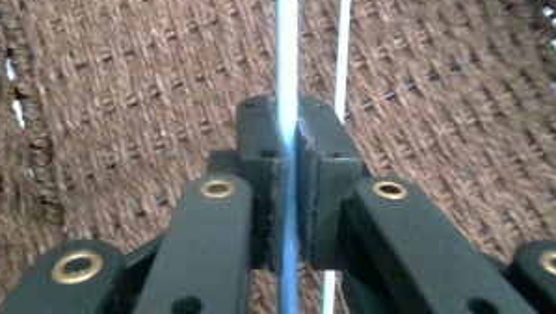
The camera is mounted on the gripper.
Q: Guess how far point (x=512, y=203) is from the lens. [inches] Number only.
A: 7.3
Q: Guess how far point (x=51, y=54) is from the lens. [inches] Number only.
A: 7.3
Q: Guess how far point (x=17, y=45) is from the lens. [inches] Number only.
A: 7.3
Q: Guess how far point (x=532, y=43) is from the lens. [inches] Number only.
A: 8.3
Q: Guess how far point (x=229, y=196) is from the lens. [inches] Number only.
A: 3.0
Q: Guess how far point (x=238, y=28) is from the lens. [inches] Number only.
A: 7.8
